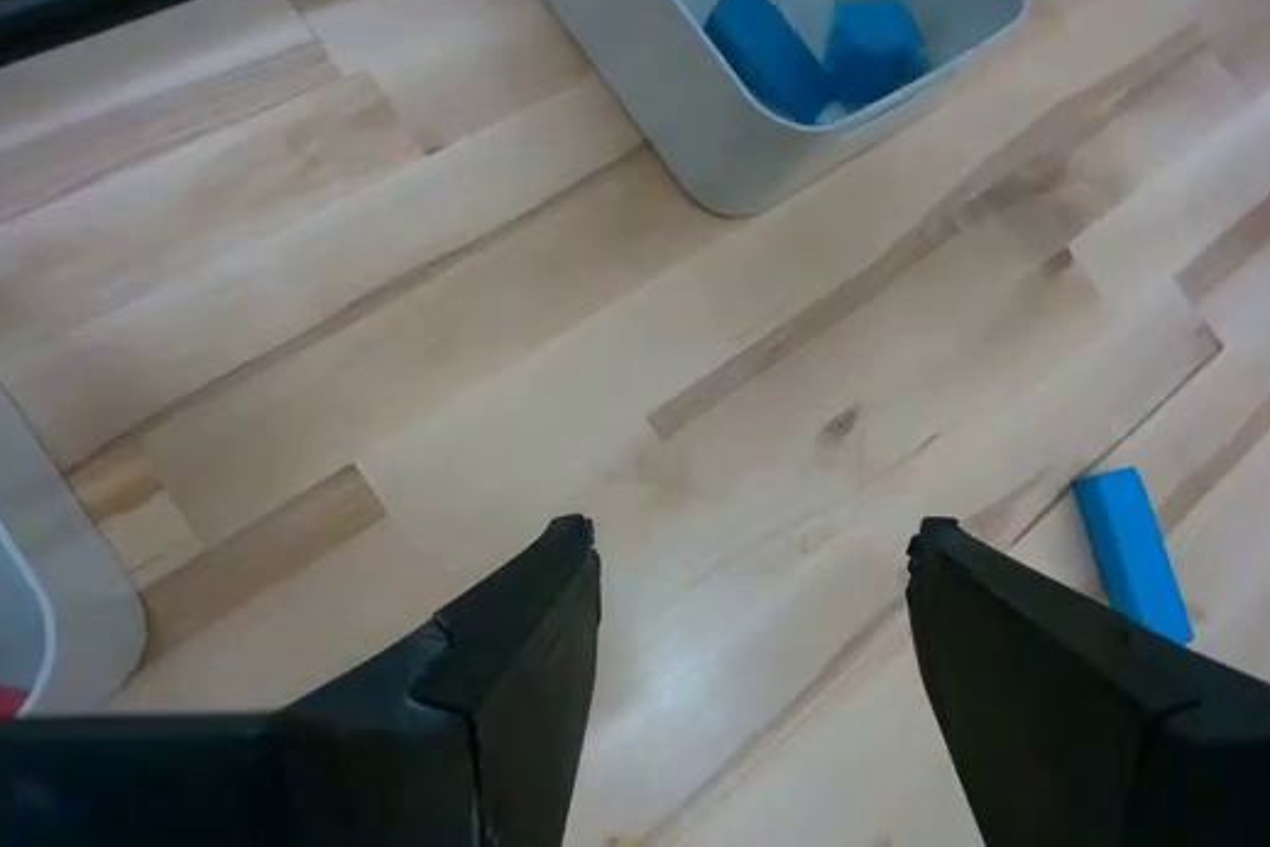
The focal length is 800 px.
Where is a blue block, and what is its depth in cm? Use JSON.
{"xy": [1109, 493], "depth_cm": 33.3}
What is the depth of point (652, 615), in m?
0.29
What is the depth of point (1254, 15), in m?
0.45
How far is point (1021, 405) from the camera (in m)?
0.35
